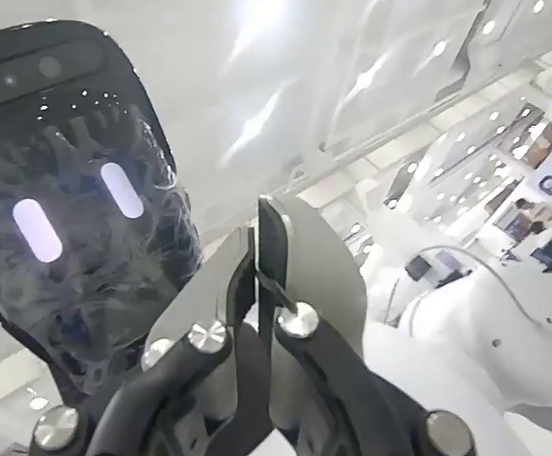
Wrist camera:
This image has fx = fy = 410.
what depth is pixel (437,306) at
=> 37.8 cm
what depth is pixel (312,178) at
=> 552.3 cm
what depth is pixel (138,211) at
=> 24.2 cm
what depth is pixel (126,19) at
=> 313.6 cm
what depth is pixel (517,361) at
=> 32.5 cm
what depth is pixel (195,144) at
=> 432.5 cm
